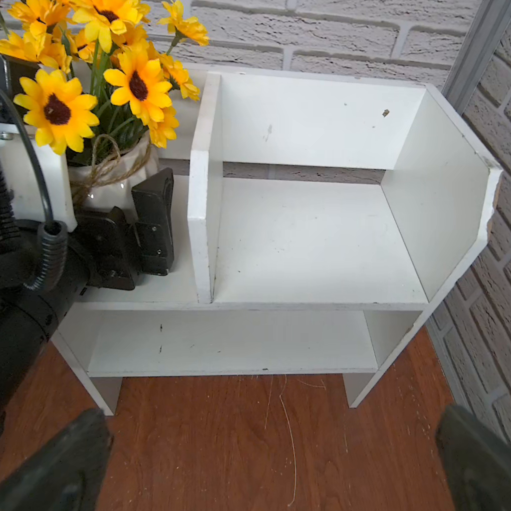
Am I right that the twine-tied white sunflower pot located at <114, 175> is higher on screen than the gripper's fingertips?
Yes.
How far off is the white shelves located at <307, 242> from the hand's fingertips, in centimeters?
22.7 cm.
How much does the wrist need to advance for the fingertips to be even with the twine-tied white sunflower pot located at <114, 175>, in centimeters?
Looks like 15.3 cm.
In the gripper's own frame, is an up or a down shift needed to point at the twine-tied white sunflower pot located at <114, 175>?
To aim directly at the twine-tied white sunflower pot located at <114, 175>, the end effector must shift, in its own frame, up.
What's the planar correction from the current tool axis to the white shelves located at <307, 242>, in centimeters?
The in-plane displacement from the gripper axis to the white shelves located at <307, 242> amounts to 2.4 cm right and 5.8 cm down.
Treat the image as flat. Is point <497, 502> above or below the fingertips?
Point <497, 502> appears below the fingertips in the image.
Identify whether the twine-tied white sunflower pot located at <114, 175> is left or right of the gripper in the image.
Left for the twine-tied white sunflower pot located at <114, 175>.
